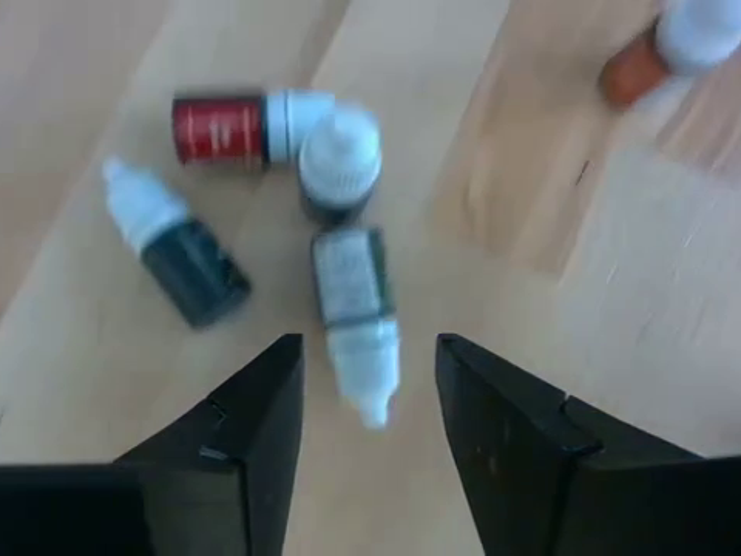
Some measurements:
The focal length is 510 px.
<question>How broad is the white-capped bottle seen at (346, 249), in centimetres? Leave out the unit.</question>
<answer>1.7</answer>
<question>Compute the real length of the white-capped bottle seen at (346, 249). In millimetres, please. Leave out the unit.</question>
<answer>47</answer>
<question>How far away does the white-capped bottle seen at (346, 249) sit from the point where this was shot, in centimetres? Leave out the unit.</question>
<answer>11.7</answer>
